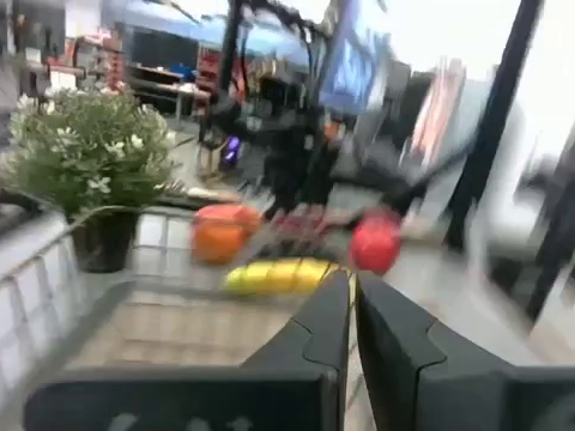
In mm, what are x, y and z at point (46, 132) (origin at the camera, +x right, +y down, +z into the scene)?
(-230, -80, 388)

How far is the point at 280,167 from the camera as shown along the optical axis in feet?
1.90

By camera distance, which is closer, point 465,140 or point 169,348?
point 169,348

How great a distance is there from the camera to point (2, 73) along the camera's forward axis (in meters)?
3.54

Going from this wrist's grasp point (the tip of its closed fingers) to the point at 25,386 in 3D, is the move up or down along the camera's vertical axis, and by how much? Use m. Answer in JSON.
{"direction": "down", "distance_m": 0.094}

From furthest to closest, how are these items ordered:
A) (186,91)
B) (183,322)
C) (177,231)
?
(186,91) → (177,231) → (183,322)

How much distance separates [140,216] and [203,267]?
89 millimetres

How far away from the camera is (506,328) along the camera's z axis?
0.44m

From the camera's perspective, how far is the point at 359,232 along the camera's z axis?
0.59 metres

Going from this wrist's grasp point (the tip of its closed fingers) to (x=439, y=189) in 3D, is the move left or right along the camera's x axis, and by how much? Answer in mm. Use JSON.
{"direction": "right", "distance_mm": 291}

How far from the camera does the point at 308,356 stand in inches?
2.38

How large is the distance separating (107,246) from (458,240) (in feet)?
1.94

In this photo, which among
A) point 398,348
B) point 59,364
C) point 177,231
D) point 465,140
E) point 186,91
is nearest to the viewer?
point 398,348

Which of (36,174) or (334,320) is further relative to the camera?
(36,174)

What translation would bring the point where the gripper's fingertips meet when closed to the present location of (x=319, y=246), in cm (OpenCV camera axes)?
(2.7, 2.3, 44.1)

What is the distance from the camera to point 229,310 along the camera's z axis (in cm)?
37.8

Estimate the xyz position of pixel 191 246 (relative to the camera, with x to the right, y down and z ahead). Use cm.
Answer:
(-11.6, 3.7, 48.0)

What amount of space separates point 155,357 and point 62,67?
4.32m

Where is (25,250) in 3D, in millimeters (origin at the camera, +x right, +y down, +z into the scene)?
(-265, 36, 413)

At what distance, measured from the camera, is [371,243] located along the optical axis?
0.55 meters

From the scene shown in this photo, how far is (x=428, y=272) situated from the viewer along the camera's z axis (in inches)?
21.76

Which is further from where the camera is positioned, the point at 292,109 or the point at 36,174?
the point at 292,109

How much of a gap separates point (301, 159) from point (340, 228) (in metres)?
0.13

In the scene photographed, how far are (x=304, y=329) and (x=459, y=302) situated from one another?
48.0 cm

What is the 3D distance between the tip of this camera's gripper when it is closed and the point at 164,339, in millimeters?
265

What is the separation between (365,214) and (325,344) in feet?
1.89

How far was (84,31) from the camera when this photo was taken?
403.3cm
